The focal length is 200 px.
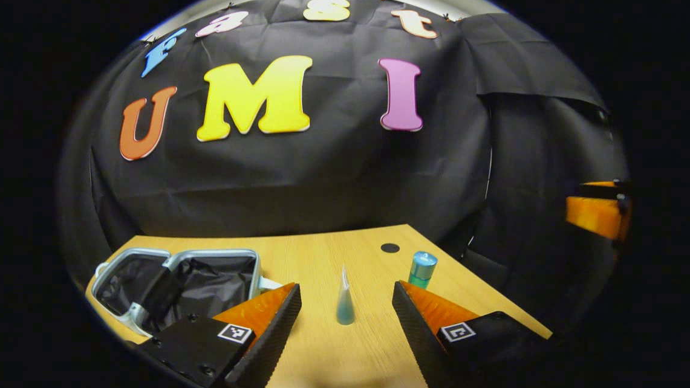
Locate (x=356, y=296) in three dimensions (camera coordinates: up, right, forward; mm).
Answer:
(-215, 20, 307)

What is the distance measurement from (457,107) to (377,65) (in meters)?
0.321

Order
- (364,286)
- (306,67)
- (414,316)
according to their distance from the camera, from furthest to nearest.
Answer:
(306,67), (364,286), (414,316)

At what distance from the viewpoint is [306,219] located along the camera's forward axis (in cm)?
53.1

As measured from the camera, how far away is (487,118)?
51.7cm

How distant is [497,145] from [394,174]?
1.368 feet

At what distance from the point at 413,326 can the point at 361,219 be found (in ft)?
1.628

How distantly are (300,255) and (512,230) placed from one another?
0.737 meters

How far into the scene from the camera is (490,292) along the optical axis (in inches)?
10.57

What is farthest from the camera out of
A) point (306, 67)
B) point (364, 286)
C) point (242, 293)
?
point (306, 67)

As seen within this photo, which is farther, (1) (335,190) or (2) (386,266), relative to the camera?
(1) (335,190)

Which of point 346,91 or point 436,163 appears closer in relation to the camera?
point 346,91

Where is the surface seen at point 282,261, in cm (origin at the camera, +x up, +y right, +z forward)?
(-17.8, -15.0, 40.8)

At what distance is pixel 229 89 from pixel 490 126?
2.854 feet

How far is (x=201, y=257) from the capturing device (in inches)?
11.60

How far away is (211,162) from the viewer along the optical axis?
423mm

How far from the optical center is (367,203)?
567 millimetres

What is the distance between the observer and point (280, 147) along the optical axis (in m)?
0.467

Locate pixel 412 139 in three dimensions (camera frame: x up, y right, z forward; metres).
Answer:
(0.193, 0.208, 0.547)

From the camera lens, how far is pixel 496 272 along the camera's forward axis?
50.0 centimetres

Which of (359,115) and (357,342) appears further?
(359,115)

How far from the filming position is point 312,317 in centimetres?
25.3

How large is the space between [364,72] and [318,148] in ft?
1.017
